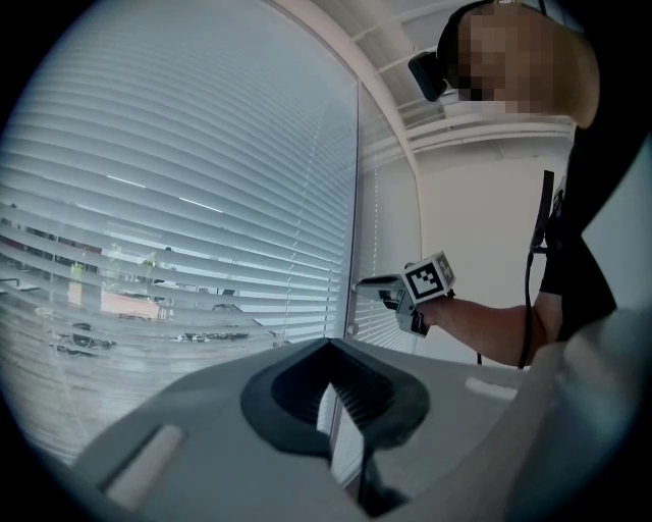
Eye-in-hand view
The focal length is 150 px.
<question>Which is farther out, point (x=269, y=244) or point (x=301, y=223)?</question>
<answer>point (x=301, y=223)</answer>
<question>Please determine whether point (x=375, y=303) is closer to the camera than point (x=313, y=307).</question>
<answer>nope</answer>
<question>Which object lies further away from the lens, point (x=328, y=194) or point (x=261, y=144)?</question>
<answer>point (x=328, y=194)</answer>
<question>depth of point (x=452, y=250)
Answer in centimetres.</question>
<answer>118.3 cm</answer>
